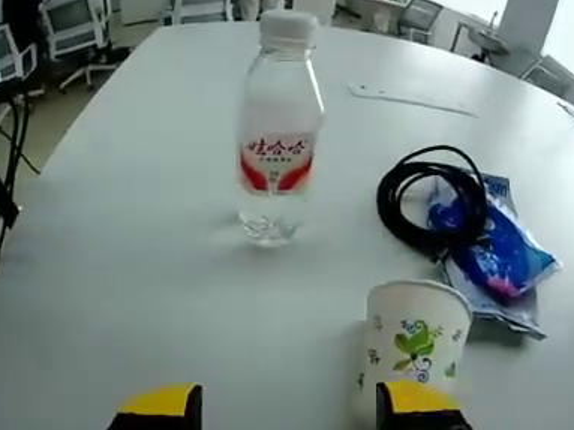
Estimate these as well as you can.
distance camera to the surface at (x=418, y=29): 250.6 centimetres
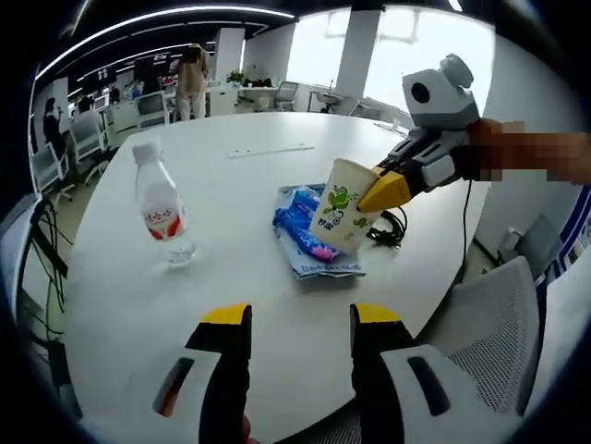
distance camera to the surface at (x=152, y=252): 23.7 centimetres
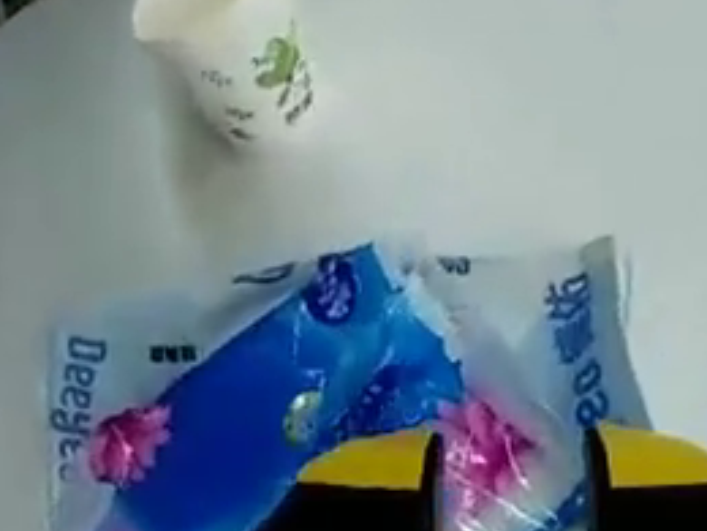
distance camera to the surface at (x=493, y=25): 25.3 centimetres
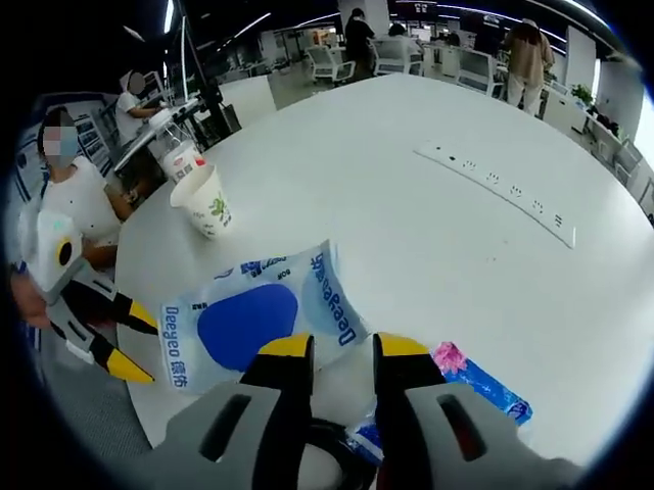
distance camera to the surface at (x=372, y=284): 18.8 centimetres
